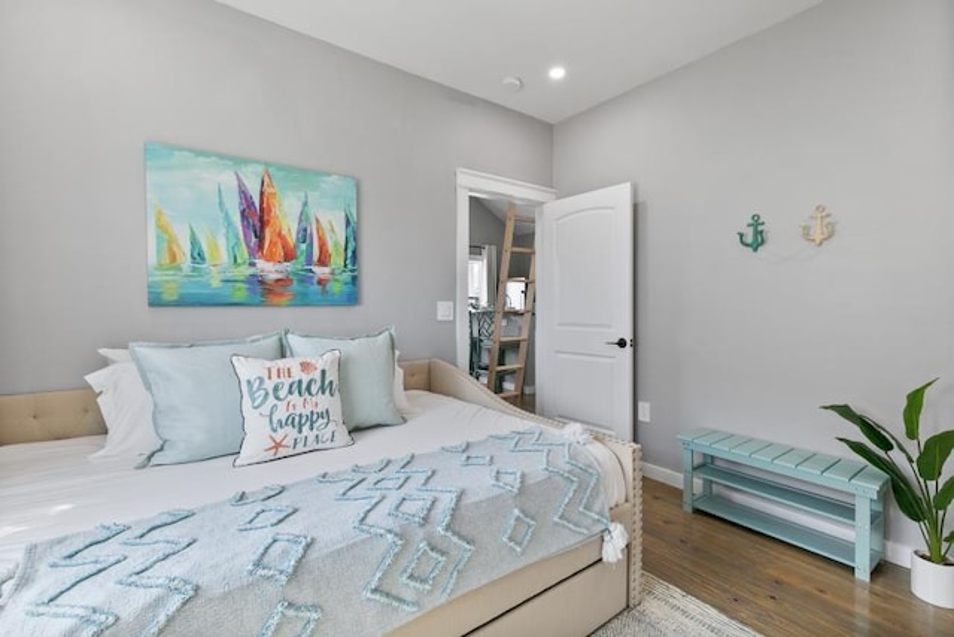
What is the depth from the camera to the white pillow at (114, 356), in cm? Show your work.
Edges: (98, 354), (130, 354)
Physical span across the view ~ 12.8 cm
Span in the image = 130 - 98 = 32 px
Focal length ~ 460 px
Depth = focal length * physical span / span in the image = 460 * 12.8 / 32 = 184.0 cm
